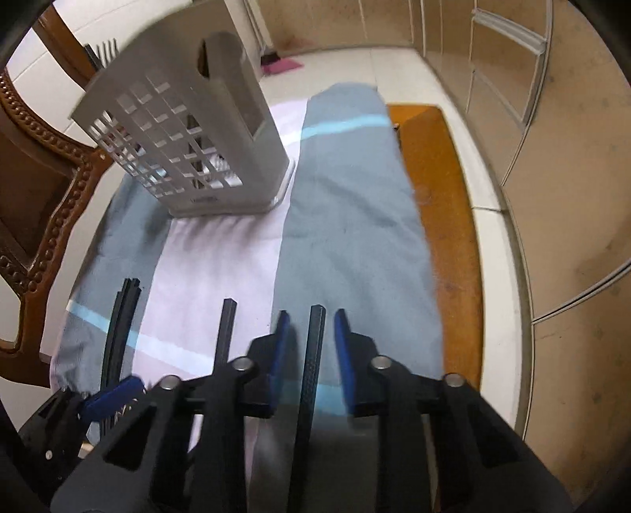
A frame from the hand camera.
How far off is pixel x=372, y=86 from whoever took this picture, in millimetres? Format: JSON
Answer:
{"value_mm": 213}
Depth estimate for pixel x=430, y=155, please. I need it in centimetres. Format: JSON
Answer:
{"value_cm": 17.1}
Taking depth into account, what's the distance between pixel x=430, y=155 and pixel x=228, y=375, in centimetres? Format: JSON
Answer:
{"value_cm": 20.3}
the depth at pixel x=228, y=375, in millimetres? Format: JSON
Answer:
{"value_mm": 75}
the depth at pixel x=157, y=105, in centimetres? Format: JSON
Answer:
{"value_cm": 9.8}
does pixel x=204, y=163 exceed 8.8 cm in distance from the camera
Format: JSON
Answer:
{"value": true}
